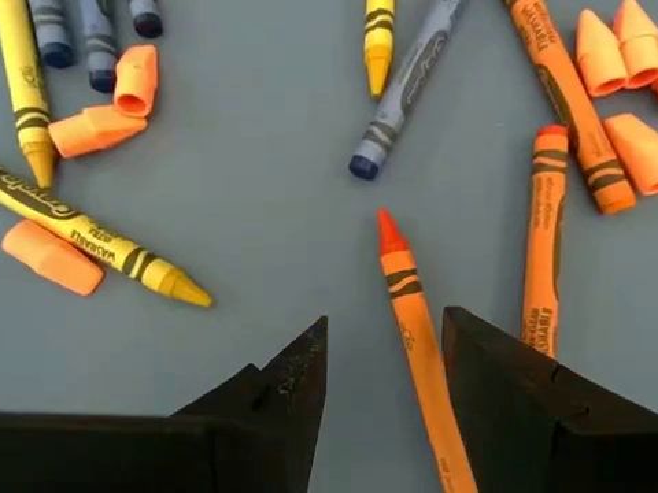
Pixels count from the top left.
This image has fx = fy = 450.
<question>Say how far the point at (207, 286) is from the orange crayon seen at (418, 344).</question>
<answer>around 2.3 inches</answer>
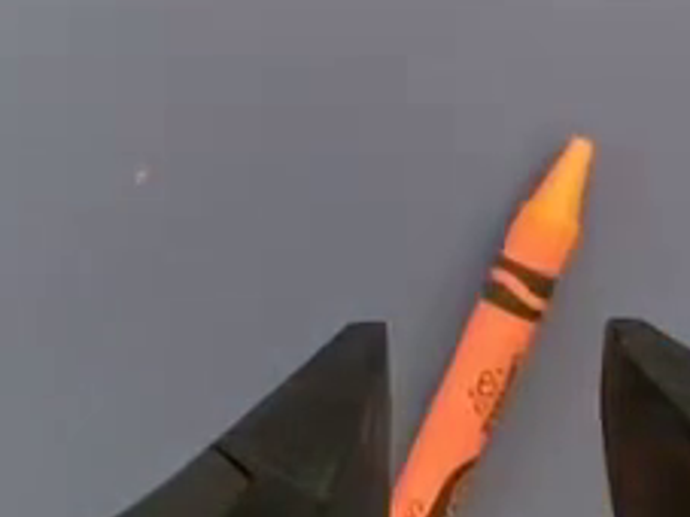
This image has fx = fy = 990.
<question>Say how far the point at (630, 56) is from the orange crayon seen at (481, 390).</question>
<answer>around 2.0 inches</answer>
